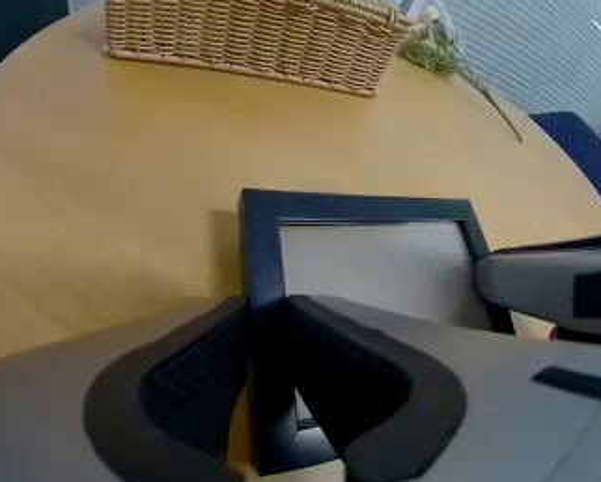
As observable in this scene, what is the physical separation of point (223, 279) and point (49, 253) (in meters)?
0.083

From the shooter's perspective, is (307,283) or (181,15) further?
(181,15)

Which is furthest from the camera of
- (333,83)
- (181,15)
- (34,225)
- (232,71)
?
(333,83)

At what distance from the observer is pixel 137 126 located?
15.7cm

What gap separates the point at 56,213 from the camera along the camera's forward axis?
0.111 meters

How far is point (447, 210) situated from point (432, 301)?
5.2cm

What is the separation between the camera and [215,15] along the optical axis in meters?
0.177

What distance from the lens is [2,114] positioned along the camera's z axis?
0.116 meters

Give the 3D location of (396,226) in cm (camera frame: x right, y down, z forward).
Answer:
(5.1, -0.6, 14.9)

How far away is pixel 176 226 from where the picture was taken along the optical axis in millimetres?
135

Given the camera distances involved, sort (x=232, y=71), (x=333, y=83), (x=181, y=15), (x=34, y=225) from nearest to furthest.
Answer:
(x=34, y=225) → (x=181, y=15) → (x=232, y=71) → (x=333, y=83)

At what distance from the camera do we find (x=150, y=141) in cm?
15.4

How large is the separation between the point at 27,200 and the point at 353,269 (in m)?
0.170

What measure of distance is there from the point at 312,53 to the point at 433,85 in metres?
0.291

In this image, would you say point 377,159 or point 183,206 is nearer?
point 183,206

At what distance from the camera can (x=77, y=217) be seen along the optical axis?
0.115 meters

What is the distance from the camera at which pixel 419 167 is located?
0.242 m

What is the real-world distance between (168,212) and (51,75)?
0.174 m

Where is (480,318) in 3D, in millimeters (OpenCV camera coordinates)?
(103, 48, 155)

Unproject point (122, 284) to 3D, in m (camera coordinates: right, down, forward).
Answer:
(-0.076, 0.023, 0.111)

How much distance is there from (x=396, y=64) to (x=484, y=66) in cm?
53.8

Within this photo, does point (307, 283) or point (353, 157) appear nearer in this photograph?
point (307, 283)

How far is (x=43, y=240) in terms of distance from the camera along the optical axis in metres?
0.103
